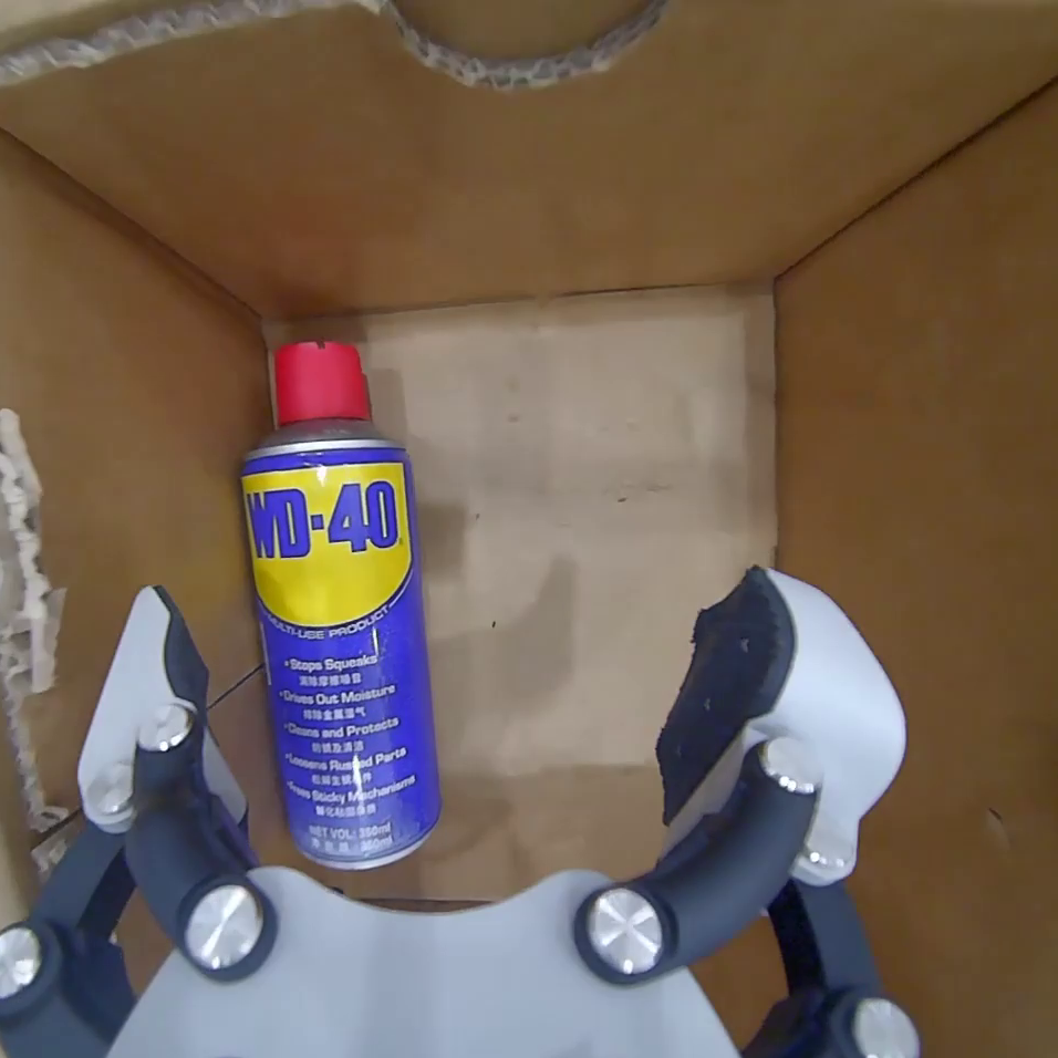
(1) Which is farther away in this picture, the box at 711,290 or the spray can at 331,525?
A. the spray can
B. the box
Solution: B. the box
